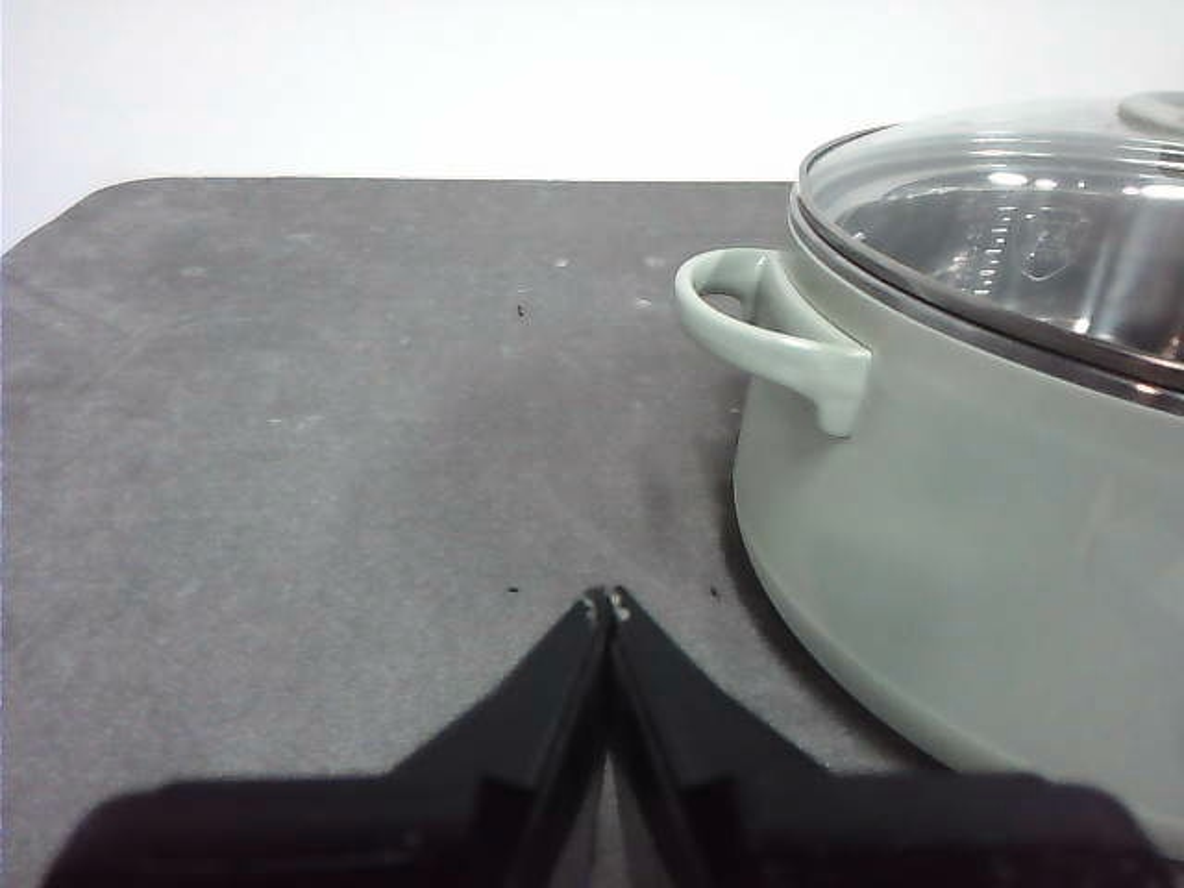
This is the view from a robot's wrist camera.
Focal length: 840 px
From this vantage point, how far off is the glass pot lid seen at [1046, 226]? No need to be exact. It's roughly 33 cm from the lens.
